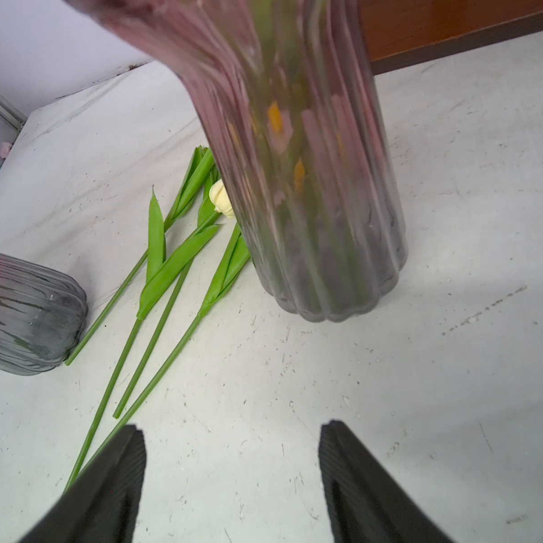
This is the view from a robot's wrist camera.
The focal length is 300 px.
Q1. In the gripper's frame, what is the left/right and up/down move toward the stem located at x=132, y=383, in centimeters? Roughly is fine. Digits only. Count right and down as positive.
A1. [-9, 12]

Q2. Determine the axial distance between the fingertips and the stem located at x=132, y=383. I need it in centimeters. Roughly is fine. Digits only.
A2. 13

